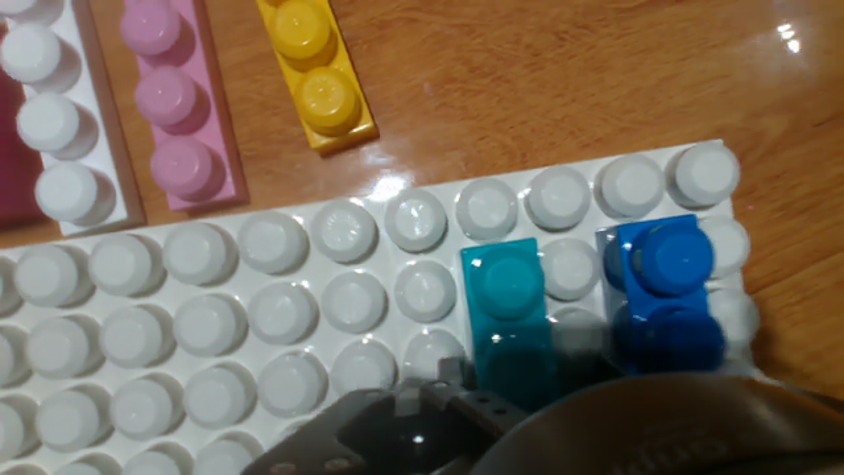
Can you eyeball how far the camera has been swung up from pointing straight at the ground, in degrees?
2 degrees.

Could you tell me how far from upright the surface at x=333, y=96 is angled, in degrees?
83 degrees.

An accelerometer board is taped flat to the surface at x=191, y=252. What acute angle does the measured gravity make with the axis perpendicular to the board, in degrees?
8 degrees.

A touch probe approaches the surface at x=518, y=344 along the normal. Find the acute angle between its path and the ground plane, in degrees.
88 degrees.

